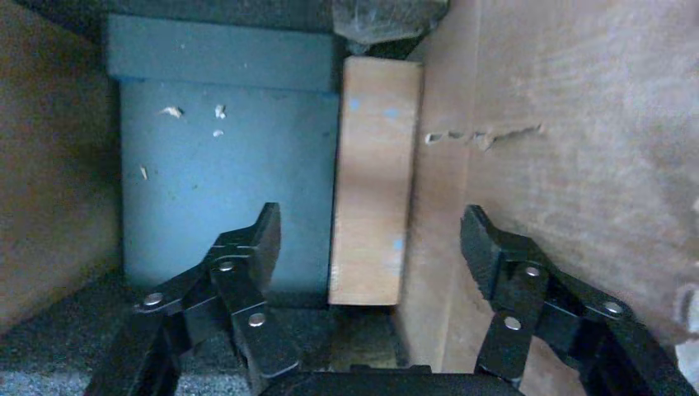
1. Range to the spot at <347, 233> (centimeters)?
Around 25.8cm
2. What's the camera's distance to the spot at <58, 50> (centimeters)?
Around 25.4cm
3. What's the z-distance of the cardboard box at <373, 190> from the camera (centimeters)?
Around 25.4cm
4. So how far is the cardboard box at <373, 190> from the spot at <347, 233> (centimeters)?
Around 3.6cm
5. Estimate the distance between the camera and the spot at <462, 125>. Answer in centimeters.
Around 18.9cm
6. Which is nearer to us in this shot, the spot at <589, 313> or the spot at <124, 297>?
The spot at <589, 313>
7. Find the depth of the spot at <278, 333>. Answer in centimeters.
Around 8.0cm
